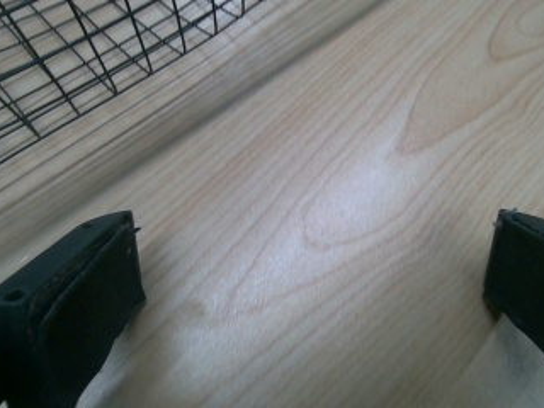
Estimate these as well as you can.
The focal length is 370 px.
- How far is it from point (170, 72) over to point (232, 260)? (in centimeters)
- 7 centimeters
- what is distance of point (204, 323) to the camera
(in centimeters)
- 9 centimeters
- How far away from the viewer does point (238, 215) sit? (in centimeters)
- 10 centimeters
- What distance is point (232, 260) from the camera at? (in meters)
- 0.10 meters
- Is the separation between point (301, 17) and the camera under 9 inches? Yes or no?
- yes
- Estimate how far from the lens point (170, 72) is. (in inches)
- 5 inches
